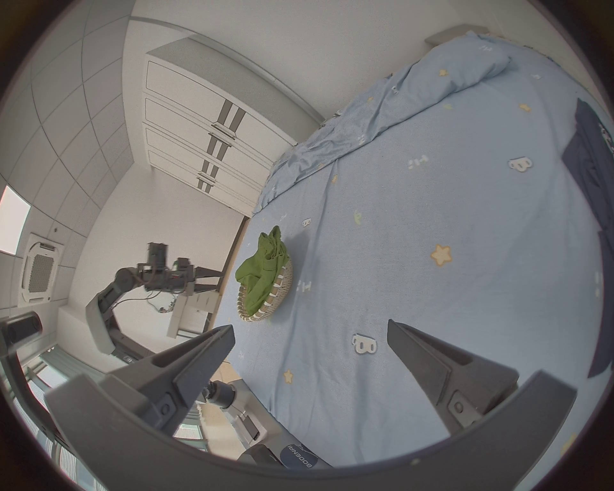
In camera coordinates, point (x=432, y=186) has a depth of 27.8 cm.
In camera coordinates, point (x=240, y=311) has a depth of 51.9 cm.
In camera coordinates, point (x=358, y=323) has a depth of 29.1 cm.
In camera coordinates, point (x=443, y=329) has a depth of 18.0 cm.
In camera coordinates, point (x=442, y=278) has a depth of 21.1 cm.
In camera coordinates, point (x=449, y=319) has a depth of 18.0 cm.
